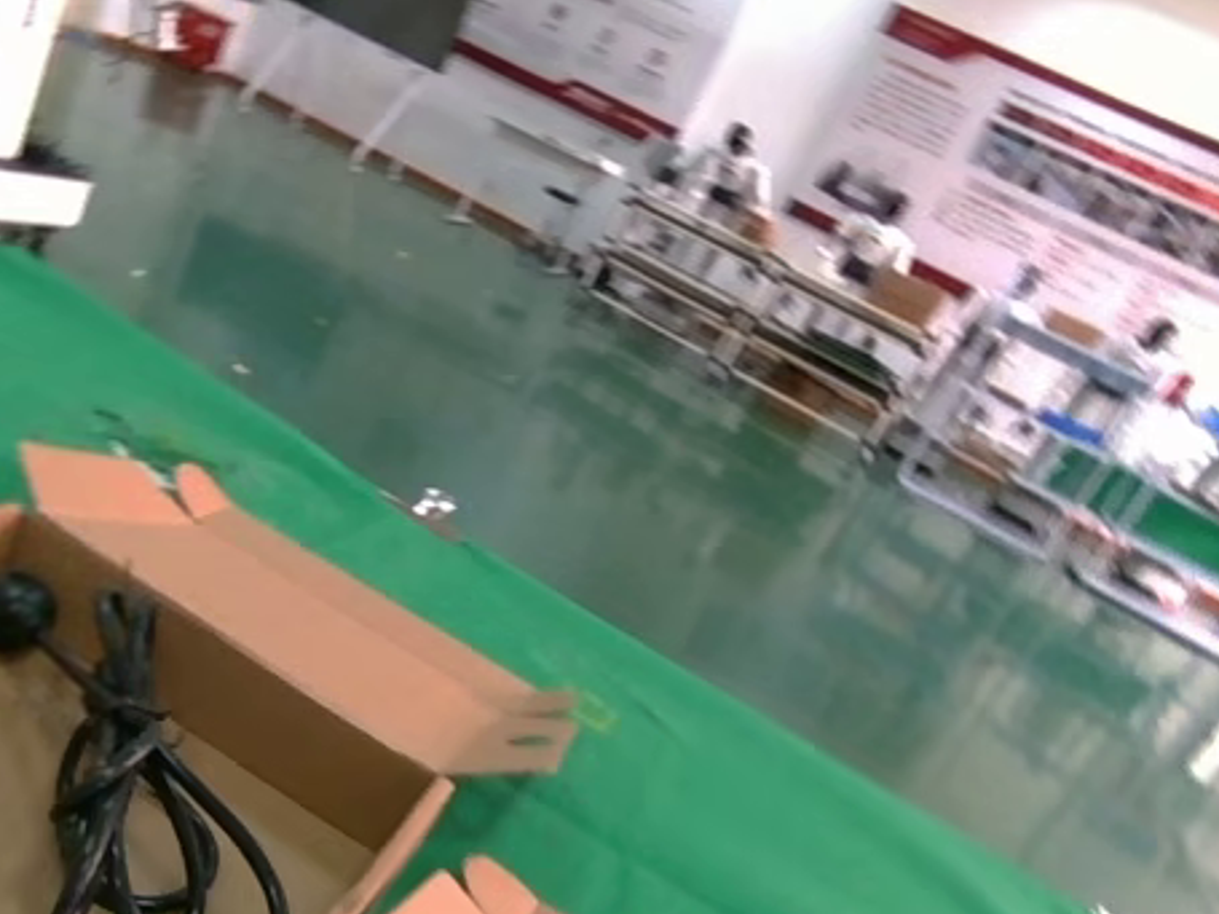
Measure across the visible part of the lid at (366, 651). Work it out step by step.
Physical size ≈ 31.3 cm
Edges: (27, 446), (556, 767)
Size in pixels = sqrt((556 - 27)^2 + (767 - 446)^2) = 619 px
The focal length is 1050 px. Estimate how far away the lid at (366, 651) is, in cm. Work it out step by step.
Depth = focal length * physical size / size in pixels = 1050 * 31.3 / 619 = 53.1 cm
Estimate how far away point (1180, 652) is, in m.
5.50
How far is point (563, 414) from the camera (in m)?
4.65
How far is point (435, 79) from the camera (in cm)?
673.7
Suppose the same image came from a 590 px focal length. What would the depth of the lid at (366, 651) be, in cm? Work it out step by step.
Depth = focal length * physical size / size in pixels = 590 * 31.3 / 619 = 29.8 cm
